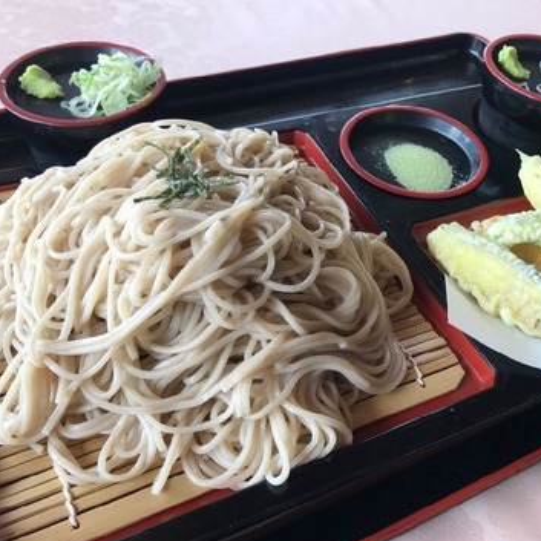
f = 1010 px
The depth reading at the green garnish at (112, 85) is 54.5 cm.
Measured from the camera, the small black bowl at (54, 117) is 54.3 cm away.
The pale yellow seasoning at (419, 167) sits 59.6 cm from the camera.
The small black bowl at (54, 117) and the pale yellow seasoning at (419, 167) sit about 20.8 cm from each other.
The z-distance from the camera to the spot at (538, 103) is 59.1 cm.
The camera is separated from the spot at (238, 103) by 61.7 cm.
